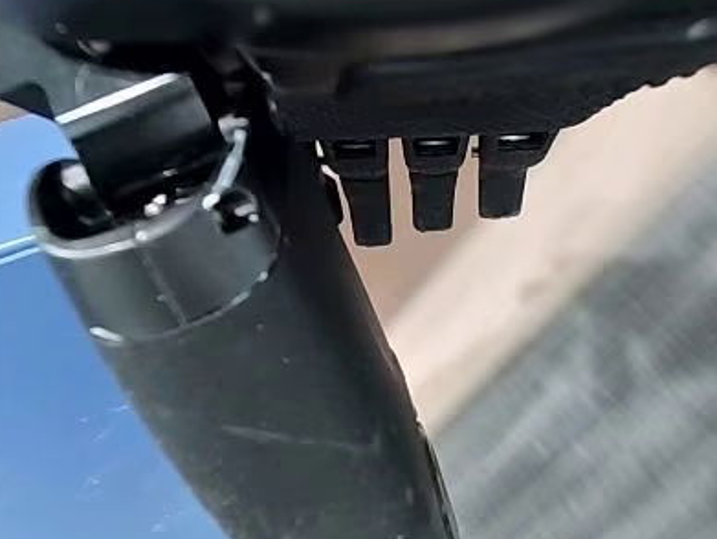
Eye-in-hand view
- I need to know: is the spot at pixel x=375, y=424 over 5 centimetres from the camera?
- yes
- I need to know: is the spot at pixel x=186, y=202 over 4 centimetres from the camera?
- yes
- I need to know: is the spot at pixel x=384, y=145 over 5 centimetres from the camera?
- yes
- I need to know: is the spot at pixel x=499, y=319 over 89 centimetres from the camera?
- no
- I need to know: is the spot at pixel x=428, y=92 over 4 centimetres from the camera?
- yes
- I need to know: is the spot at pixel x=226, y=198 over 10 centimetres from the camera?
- no
